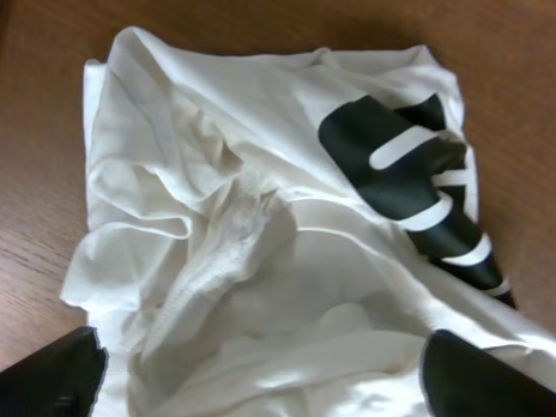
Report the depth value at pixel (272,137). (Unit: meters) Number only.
0.165
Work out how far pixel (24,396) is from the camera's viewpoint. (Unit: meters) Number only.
0.064
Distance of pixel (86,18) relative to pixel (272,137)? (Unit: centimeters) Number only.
15.2
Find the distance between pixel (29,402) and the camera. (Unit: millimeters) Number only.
65
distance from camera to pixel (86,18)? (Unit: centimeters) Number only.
22.5
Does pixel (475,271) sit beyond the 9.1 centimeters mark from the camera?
Yes
